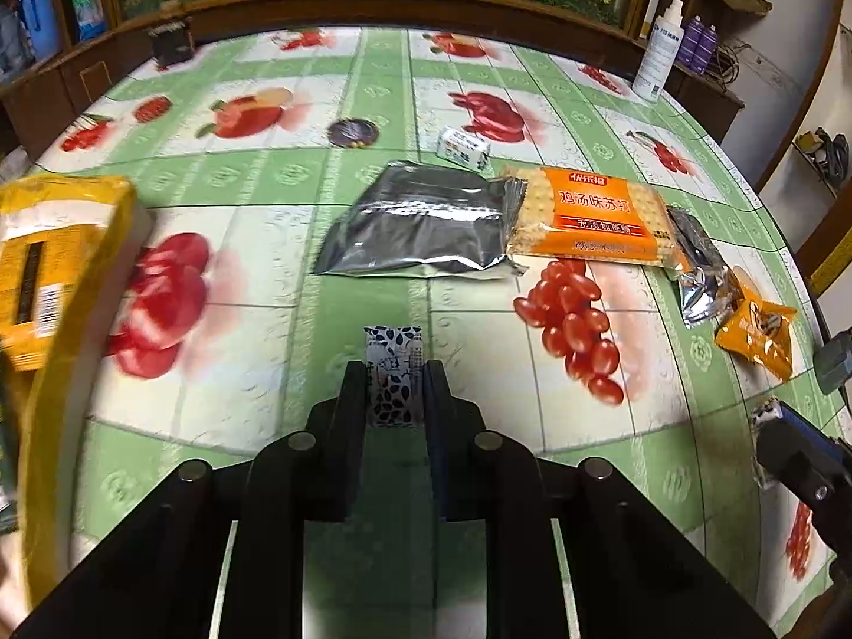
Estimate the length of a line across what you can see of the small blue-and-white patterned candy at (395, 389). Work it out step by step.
True size ~ 3.5 cm
Endpoints: (393, 328), (397, 427)
Size in the image = sqrt((397 - 393)**2 + (427 - 328)**2) = 99 px
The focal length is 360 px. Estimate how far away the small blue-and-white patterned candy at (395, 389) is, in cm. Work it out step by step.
Depth = focal length * true size / size in the image = 360 * 3.5 / 99 = 12.7 cm
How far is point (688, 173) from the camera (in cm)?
27.6
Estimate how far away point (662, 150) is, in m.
0.292
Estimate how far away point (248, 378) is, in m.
0.138
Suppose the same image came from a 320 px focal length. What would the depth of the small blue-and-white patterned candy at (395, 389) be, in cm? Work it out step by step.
Depth = focal length * true size / size in the image = 320 * 3.5 / 99 = 11.3 cm
